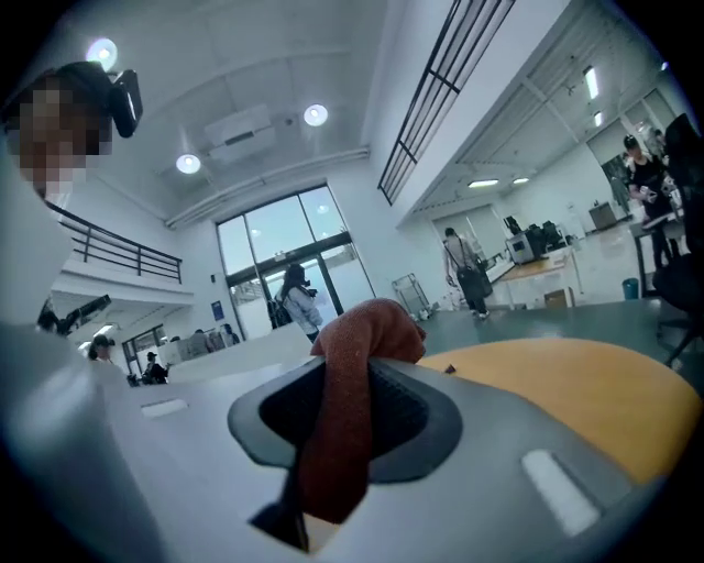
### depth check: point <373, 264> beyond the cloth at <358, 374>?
Yes.

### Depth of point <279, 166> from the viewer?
374.0 centimeters.

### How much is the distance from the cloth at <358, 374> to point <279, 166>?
506.5 centimeters.

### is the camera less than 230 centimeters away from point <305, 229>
No.

